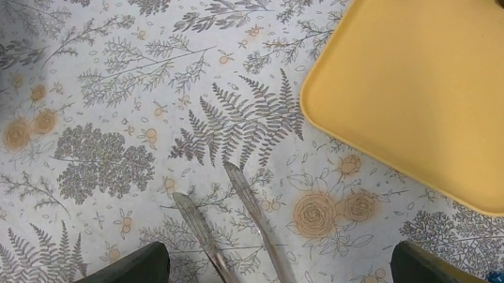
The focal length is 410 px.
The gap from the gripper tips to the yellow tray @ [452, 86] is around 0.286 m.
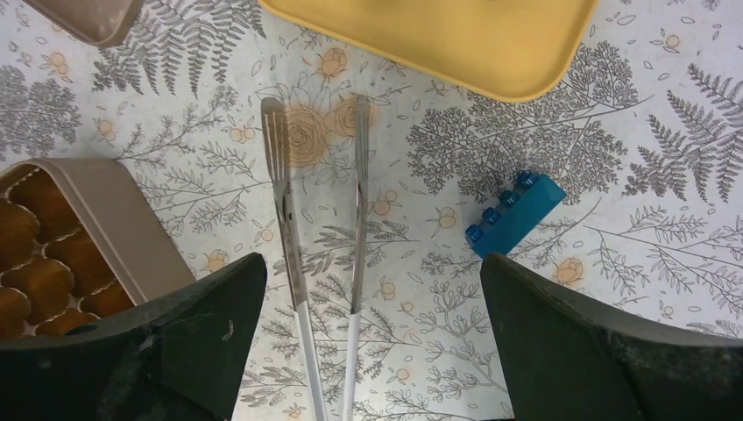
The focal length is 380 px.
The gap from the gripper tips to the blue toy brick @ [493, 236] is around 0.116 m.
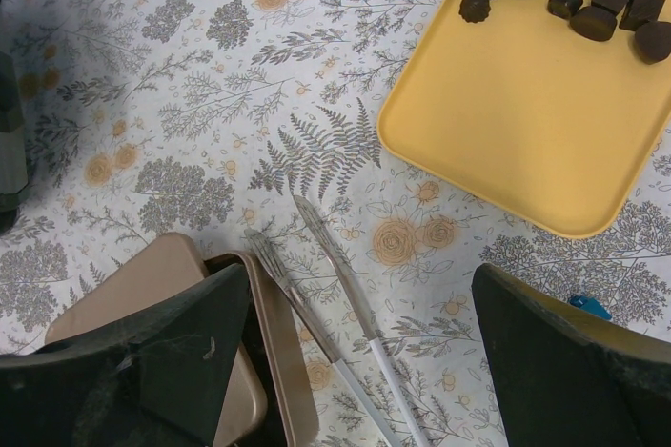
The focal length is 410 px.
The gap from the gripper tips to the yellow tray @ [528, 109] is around 0.289 m.
